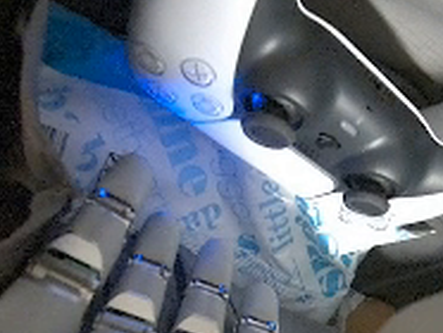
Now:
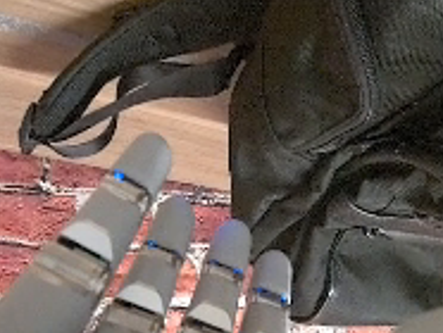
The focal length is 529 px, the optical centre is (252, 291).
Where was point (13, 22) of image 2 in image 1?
out of view
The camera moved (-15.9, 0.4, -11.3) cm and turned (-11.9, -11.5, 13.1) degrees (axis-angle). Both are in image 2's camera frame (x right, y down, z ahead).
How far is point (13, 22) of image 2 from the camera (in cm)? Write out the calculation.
In image 1: out of view, so can't triangulate
Depth by eye ≈ 40.8 cm
